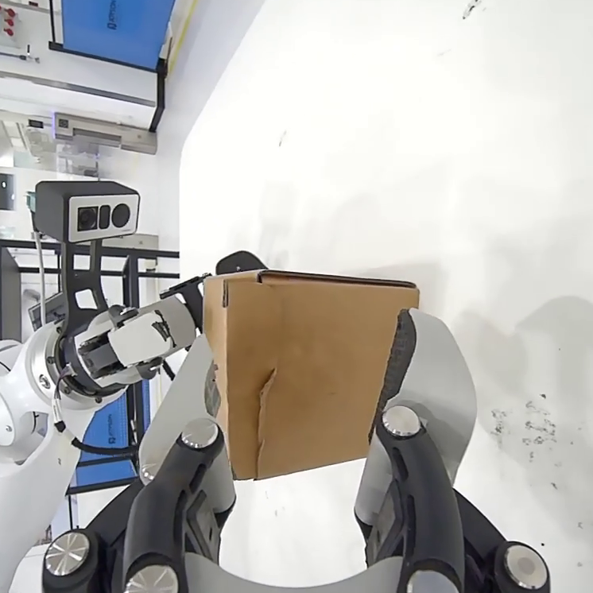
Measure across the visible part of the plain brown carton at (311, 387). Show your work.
True size ≈ 7.7 cm
Opposite edges: (311, 274), (311, 468)
Apparent size = 468 − 274 = 194 px
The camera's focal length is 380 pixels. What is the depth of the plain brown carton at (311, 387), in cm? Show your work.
Depth = focal length × true size ÷ apparent size = 380 × 7.7 ÷ 194 = 15.1 cm
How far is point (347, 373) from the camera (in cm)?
15.1
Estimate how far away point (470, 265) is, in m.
0.15
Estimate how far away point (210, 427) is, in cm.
9.2
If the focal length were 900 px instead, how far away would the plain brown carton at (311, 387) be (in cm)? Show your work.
Depth = focal length × true size ÷ apparent size = 900 × 7.7 ÷ 194 = 35.7 cm
